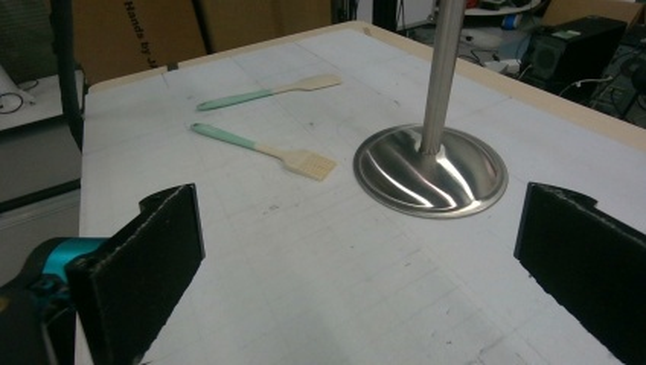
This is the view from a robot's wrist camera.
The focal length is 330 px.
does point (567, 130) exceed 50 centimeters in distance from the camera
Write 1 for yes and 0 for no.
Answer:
0
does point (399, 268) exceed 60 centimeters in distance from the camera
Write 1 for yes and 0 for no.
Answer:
0
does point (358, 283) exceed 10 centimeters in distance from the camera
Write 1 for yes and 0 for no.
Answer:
1
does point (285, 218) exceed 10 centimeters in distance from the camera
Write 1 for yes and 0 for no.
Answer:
1
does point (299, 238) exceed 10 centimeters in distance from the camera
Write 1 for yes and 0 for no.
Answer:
1
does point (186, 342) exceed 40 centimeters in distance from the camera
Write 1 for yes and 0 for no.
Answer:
0
